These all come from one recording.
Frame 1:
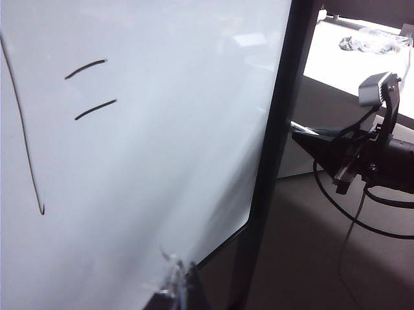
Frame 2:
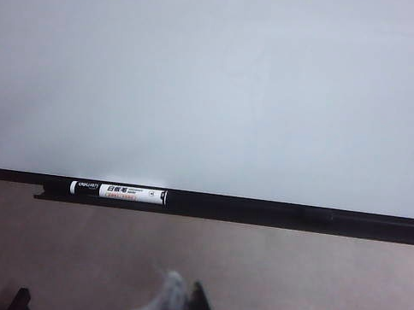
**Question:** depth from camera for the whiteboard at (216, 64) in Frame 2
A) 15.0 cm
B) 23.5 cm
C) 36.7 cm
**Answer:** C

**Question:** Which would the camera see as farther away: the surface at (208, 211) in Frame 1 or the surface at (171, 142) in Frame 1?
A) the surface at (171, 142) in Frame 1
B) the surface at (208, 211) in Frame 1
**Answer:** B

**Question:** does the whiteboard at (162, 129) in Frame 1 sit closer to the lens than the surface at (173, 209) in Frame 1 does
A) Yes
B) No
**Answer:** A

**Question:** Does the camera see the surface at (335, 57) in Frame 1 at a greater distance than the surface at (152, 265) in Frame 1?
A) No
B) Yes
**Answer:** B

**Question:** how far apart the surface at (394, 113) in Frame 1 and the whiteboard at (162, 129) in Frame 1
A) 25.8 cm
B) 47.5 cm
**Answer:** A

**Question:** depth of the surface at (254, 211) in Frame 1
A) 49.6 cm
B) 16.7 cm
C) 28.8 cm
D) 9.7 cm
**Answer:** A

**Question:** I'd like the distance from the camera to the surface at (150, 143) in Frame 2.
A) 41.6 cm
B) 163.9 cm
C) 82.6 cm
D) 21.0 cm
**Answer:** A

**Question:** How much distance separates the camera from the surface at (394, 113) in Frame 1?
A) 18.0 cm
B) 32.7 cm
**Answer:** B

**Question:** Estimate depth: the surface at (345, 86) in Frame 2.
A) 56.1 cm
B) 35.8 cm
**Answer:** B

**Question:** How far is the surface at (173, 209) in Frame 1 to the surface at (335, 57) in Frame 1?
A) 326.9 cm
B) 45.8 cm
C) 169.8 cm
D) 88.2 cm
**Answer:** D

